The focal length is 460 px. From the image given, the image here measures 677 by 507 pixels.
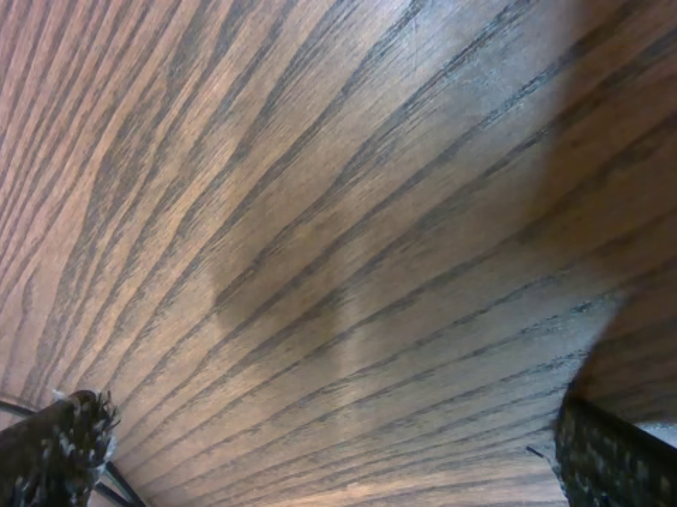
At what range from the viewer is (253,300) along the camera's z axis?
0.122m

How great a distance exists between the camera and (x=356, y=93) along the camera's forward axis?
0.086 m

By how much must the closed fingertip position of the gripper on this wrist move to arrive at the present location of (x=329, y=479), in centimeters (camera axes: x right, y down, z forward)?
(-0.3, 3.7, 4.8)

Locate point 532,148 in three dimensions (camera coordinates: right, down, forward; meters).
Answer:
(0.033, -0.018, 0.077)

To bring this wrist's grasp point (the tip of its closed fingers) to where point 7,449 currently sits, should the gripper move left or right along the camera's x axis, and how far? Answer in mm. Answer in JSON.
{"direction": "left", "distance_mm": 48}

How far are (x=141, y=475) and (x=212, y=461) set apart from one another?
0.184ft

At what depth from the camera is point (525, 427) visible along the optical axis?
0.103 m

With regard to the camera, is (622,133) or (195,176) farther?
(195,176)

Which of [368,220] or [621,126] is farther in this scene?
[368,220]

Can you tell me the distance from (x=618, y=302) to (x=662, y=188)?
2.2cm

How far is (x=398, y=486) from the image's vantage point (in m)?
0.130

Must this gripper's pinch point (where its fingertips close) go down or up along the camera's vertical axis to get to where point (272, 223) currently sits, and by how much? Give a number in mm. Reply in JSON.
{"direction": "up", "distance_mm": 42}

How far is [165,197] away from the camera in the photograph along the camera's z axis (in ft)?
0.392

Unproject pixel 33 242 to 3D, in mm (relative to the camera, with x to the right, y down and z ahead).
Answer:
(-106, -4, 157)

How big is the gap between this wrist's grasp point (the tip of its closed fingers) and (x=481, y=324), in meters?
0.036

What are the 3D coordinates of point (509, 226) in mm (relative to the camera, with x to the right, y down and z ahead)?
(32, -5, 84)

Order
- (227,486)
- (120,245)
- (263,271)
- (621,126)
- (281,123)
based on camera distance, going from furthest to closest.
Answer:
(227,486) → (120,245) → (263,271) → (281,123) → (621,126)

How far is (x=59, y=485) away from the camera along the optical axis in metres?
0.080

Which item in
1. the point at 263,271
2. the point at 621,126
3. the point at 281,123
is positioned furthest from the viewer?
the point at 263,271

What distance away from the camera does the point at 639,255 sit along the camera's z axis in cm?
7.7

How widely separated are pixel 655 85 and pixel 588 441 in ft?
0.206

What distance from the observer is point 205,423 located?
16.0 centimetres

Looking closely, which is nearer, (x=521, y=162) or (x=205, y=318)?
(x=521, y=162)

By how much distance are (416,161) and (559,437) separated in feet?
0.217

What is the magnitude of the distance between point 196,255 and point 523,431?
0.302 ft

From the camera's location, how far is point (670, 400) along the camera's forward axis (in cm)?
8.5

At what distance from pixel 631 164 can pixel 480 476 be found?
8.4 centimetres
